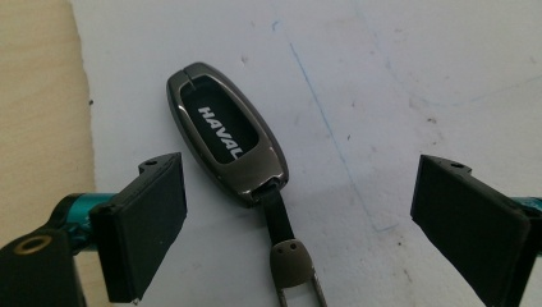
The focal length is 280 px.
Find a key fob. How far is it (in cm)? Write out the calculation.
Location: (228, 137)
Edges: (193, 153), (256, 111)
Span in pixels = √((256 − 193)² + (153 − 111)²) = 76 px
Real span ≈ 4.1 cm
Distance = focal length × real span ÷ span in pixels = 280 × 4.1 ÷ 76 = 15.1 cm
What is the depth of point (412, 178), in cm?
15.7
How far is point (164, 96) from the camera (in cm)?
17.1
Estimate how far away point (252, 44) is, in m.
0.182
